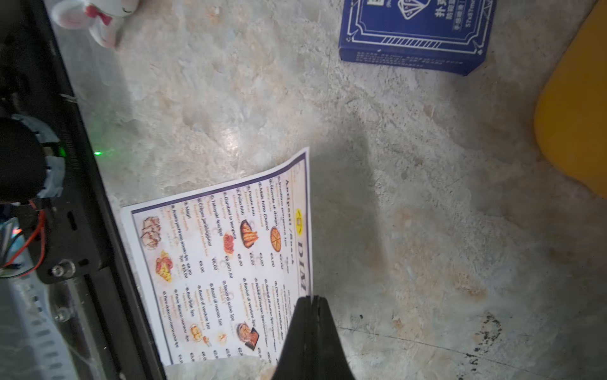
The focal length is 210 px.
[request] If I'm looking through this camera, how far away is the point at [281, 235] in inches?
[reply] 6.6
[request] I need to know which is nearer the camera, the point at [536, 65] or the point at [136, 41].
[reply] point at [536, 65]
[request] Guess how far the point at [142, 357] is from the lens. In inches, please.
[reply] 7.9
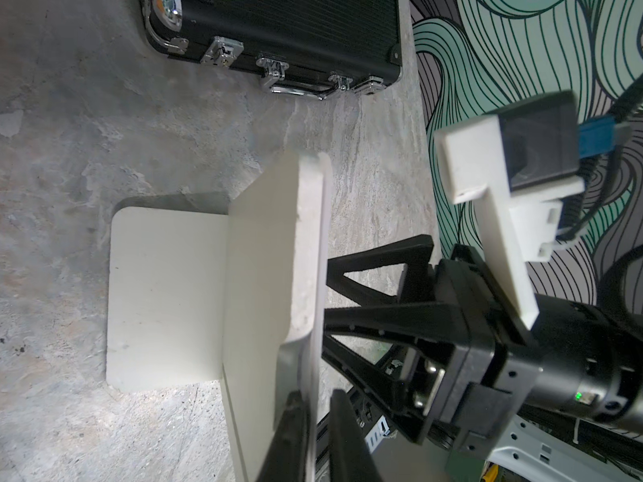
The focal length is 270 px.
[request] If I'm looking through this camera, how far away is the point at [373, 222] in inches?
[reply] 17.5
[request] I need to know which is nearer the camera, the point at [123, 339] or the point at [209, 75].
[reply] point at [123, 339]
[request] Guess how far the point at [136, 336] is from the lens. In inches, please.
[reply] 9.2
